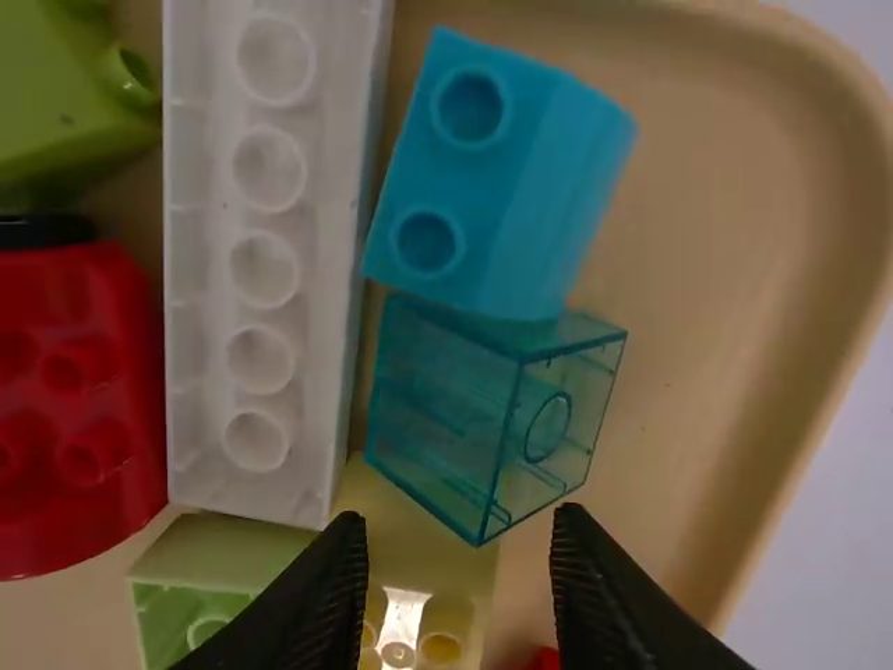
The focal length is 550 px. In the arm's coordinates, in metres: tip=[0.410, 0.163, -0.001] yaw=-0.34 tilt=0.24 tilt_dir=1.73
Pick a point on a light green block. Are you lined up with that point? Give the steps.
Light green block: pixel (78, 110)
Spot straight below the gripper: (463, 525)
Error right in the picture ~ -0.054 m
Error up in the picture ~ 0.070 m
Picture right, in the arm's axes = (cos(yaw), sin(yaw)) = (cos(-0.34), sin(-0.34)) = (0.943, -0.333)
Picture up, in the arm's axes = (-sin(yaw), cos(yaw)) = (0.333, 0.943)
Move = error right * picture right + error up * picture up = -0.054 * (0.943, -0.333) + 0.070 * (0.333, 0.943) = (-0.028, 0.084) m
New position = tip + move = (0.410, 0.163) + (-0.028, 0.084) = (0.382, 0.247) m
Length of the move = sqrt((-0.028)**2 + 0.084**2) = 0.089 m
Lined up (within 0.02 m)? 0.089 >= 0.02, so no
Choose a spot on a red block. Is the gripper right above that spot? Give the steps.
Red block: pixel (81, 352)
Spot straight below the gripper: (463, 525)
Error right in the picture ~ -0.063 m
Error up in the picture ~ 0.033 m
Picture right, in the arm's axes = (cos(yaw), sin(yaw)) = (cos(-0.34), sin(-0.34)) = (0.943, -0.333)
Picture up, in the arm's axes = (-sin(yaw), cos(yaw)) = (0.333, 0.943)
Move = error right * picture right + error up * picture up = -0.063 * (0.943, -0.333) + 0.033 * (0.333, 0.943) = (-0.048, 0.052) m
New position = tip + move = (0.410, 0.163) + (-0.048, 0.052) = (0.362, 0.215) m
Length of the move = sqrt((-0.048)**2 + 0.052**2) = 0.071 m
Lined up (within 0.02 m)? 0.071 >= 0.02, so no
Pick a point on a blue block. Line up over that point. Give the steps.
Blue block: pixel (509, 157)
Spot straight below the gripper: (463, 525)
Error right in the picture ~ 0.008 m
Error up in the picture ~ 0.061 m
Picture right, in the arm's axes = (cos(yaw), sin(yaw)) = (cos(-0.34), sin(-0.34)) = (0.943, -0.333)
Picture up, in the arm's axes = (-sin(yaw), cos(yaw)) = (0.333, 0.943)
Move = error right * picture right + error up * picture up = 0.008 * (0.943, -0.333) + 0.061 * (0.333, 0.943) = (0.028, 0.055) m
New position = tip + move = (0.410, 0.163) + (0.028, 0.055) = (0.438, 0.218) m
Length of the move = sqrt(0.028**2 + 0.055**2) = 0.062 m
Lined up before the move (within 0.02 m)? 0.062 >= 0.02, so no
